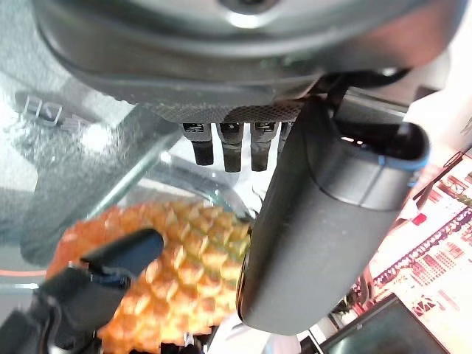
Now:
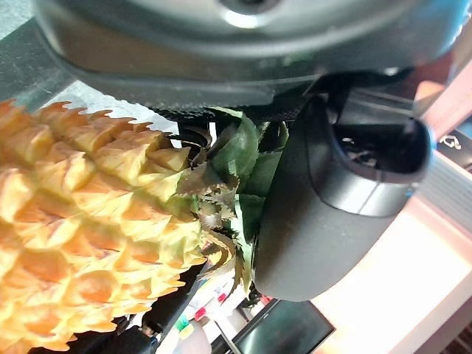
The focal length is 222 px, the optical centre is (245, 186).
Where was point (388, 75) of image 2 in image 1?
on the gripper
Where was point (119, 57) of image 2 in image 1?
on the gripper
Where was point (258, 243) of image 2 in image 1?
on the gripper
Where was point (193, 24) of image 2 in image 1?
on the gripper
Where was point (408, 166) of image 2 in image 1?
on the gripper
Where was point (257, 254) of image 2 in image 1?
on the gripper
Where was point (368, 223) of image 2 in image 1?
on the gripper
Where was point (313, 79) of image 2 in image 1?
on the gripper
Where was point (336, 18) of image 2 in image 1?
on the gripper
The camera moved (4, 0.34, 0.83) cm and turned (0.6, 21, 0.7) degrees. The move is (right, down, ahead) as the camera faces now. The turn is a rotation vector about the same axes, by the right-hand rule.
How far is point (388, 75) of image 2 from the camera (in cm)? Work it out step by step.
Same point in image 1: it moves with the camera, so can't triangulate
Estimated depth ≈ 5.1 cm
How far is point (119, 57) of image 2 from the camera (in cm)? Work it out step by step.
Same point in image 1: it moves with the camera, so can't triangulate
Estimated depth ≈ 5.0 cm
